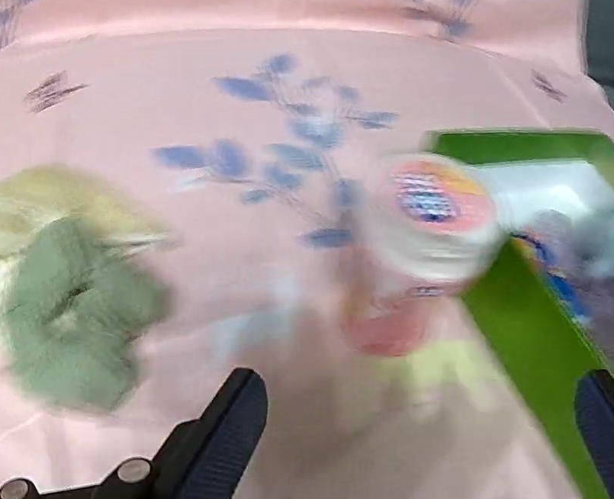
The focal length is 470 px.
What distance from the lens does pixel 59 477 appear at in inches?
7.55

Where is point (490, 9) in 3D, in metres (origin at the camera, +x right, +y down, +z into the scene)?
(0.234, -0.336, 0.549)

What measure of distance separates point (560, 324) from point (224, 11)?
19.65 inches

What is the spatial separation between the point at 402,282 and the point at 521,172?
21.0 cm

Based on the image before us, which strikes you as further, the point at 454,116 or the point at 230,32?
the point at 230,32

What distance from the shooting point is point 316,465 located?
0.710 feet

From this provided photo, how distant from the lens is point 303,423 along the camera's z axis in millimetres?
230

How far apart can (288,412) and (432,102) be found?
1.111 ft

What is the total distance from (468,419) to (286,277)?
137mm

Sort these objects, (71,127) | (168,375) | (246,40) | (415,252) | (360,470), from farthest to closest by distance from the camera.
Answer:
(246,40), (71,127), (168,375), (360,470), (415,252)

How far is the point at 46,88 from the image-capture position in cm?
37.8

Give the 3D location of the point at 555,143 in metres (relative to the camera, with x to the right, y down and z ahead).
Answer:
(0.199, -0.089, 0.336)

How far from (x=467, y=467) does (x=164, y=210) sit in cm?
24.6

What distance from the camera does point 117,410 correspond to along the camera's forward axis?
22.0 cm

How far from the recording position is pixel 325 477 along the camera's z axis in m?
0.21

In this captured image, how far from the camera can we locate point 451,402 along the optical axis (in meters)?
0.25

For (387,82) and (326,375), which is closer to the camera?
(326,375)

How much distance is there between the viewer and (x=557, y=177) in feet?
1.23

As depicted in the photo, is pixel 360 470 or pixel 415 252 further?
pixel 360 470

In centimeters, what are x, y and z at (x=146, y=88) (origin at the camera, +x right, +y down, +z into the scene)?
(-15.4, -14.2, 39.4)

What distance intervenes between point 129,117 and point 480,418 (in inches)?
13.66

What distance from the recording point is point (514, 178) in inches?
13.84

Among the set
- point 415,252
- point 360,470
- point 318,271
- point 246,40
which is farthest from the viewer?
point 246,40
